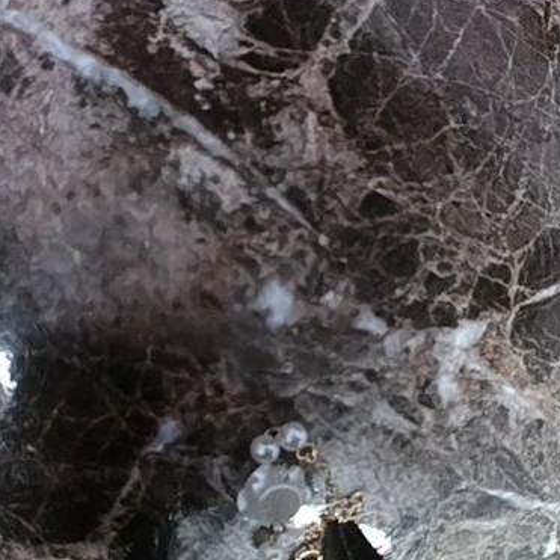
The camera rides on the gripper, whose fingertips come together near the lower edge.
The left/right gap between the gripper fingers and the mixed jewelry at <280, 494> measures 0.6 centimeters to the right.
